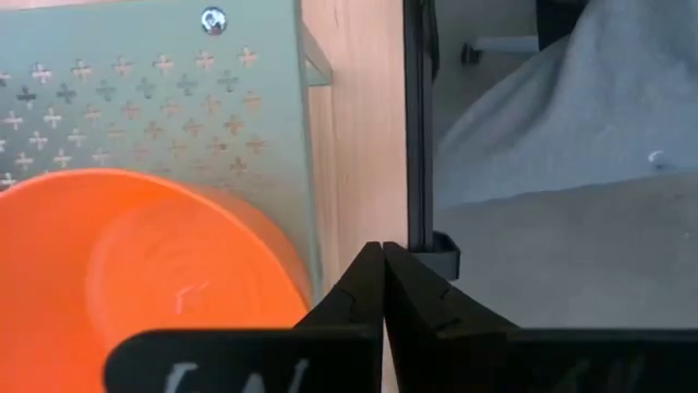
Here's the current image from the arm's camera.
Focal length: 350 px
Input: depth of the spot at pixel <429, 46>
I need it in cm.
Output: 26.7 centimeters or so.
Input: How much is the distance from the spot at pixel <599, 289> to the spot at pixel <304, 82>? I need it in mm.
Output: Looks like 1412 millimeters.
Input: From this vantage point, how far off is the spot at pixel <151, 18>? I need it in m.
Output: It's 0.127 meters away.
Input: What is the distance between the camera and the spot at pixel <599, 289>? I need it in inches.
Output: The camera is 47.0 inches from the spot at pixel <599, 289>.
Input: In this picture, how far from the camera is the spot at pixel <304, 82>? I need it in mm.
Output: Around 132 millimeters.
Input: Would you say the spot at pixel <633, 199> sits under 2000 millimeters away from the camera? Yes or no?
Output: Yes.
